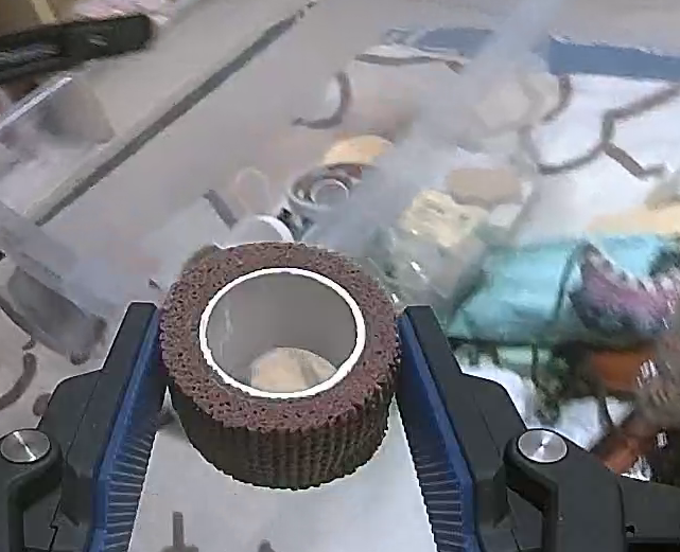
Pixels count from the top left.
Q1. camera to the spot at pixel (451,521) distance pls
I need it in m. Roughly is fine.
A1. 0.08 meters

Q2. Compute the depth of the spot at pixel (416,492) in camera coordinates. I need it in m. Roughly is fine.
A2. 0.36 meters

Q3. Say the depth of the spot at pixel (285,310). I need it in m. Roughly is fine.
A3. 0.13 meters

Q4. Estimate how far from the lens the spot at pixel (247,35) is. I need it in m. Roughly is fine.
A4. 0.50 meters

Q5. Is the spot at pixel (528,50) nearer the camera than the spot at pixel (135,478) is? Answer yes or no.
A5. No

